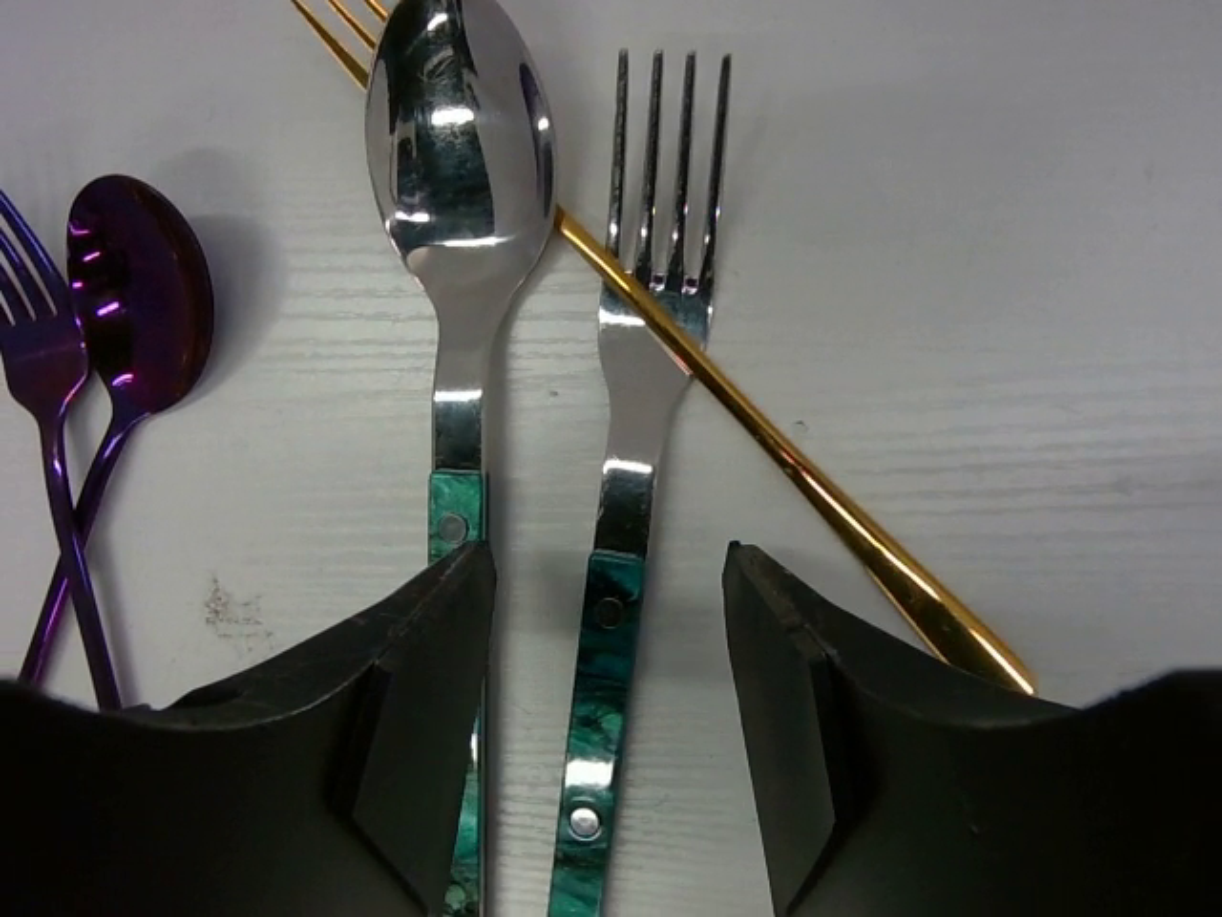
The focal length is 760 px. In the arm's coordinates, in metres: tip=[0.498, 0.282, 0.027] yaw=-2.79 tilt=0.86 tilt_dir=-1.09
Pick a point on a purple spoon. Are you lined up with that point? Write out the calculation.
Purple spoon: pixel (138, 266)
Going straight down, the gripper lands at: (610, 555)
Offset right in the image ≈ -0.099 m
Offset up in the image ≈ 0.061 m
Image right, in the arm's axes = (cos(yaw), sin(yaw)) = (cos(-2.79), sin(-2.79)) = (-0.939, -0.344)
Image up, in the arm's axes = (-sin(yaw), cos(yaw)) = (0.344, -0.939)
Move = offset right · image right + offset up · image up = -0.099 · (-0.939, -0.344) + 0.061 · (0.344, -0.939) = (0.114, -0.023) m
Goal = tip + move = (0.498, 0.282) + (0.114, -0.023) = (0.612, 0.259) m
Distance to move = √(0.114² + (-0.023)²) = 0.116 m
Lined up (within 0.02 m)? 0.116 ≥ 0.02, so no
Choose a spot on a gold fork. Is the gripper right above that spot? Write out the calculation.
Gold fork: pixel (951, 631)
Going straight down, the gripper lands at: (610, 555)
Offset right in the image ≈ 0.070 m
Offset up in the image ≈ -0.016 m
Image right, in the arm's axes = (cos(yaw), sin(yaw)) = (cos(-2.79), sin(-2.79)) = (-0.939, -0.344)
Image up, in the arm's axes = (-sin(yaw), cos(yaw)) = (0.344, -0.939)
Move = offset right · image right + offset up · image up = 0.070 · (-0.939, -0.344) + (-0.016) · (0.344, -0.939) = (-0.071, -0.009) m
Goal = tip + move = (0.498, 0.282) + (-0.071, -0.009) = (0.427, 0.273) m
Distance to move = √((-0.071)² + (-0.009)²) = 0.072 m
Lined up (within 0.02 m)? 0.072 ≥ 0.02, so no
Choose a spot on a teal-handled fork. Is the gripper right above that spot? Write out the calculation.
Teal-handled fork: pixel (646, 383)
Going straight down, the gripper lands at: (610, 555)
Offset right in the image ≈ 0.007 m
Offset up in the image ≈ 0.036 m
Image right, in the arm's axes = (cos(yaw), sin(yaw)) = (cos(-2.79), sin(-2.79)) = (-0.939, -0.344)
Image up, in the arm's axes = (-sin(yaw), cos(yaw)) = (0.344, -0.939)
Move = offset right · image right + offset up · image up = 0.007 · (-0.939, -0.344) + 0.036 · (0.344, -0.939) = (0.006, -0.036) m
Goal = tip + move = (0.498, 0.282) + (0.006, -0.036) = (0.504, 0.246) m
Distance to move = √(0.006² + (-0.036)²) = 0.036 m
Lined up (within 0.02 m)? 0.036 ≥ 0.02, so no
